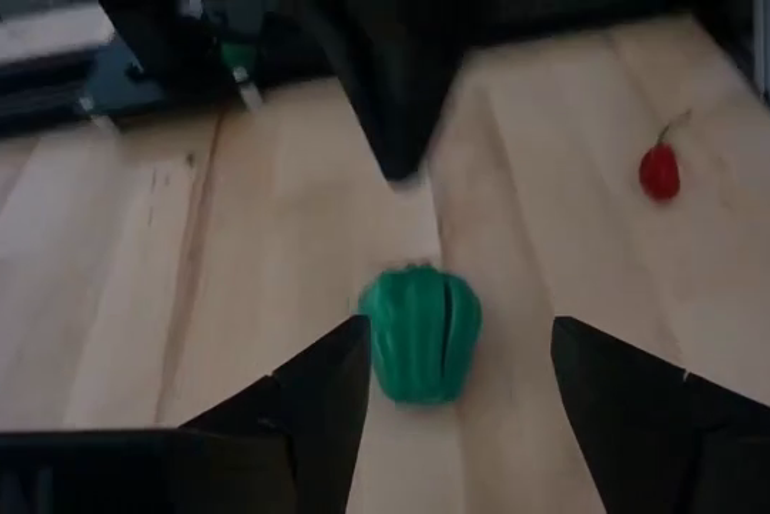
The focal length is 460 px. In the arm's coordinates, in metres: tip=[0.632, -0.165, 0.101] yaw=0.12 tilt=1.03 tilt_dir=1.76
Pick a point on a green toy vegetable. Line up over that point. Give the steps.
Green toy vegetable: pixel (419, 304)
Going straight down, the gripper lands at: (474, 457)
Gap right in the picture ≈ -0.016 m
Gap up in the picture ≈ 0.042 m
Picture right, in the arm's axes = (cos(yaw), sin(yaw)) = (cos(0.12), sin(0.12)) = (0.993, 0.120)
Picture up, in the arm's axes = (-sin(yaw), cos(yaw)) = (-0.120, 0.993)
Move = gap right × picture right + gap up × picture up = -0.016 × (0.993, 0.120) + 0.042 × (-0.120, 0.993) = (-0.021, 0.040) m
New position = tip + move = (0.632, -0.165) + (-0.021, 0.040) = (0.611, -0.125) m
Length of the move = √((-0.021)² + 0.040²) = 0.045 m
Already lined up (within 0.02 m)? 0.045 ≥ 0.02, so no
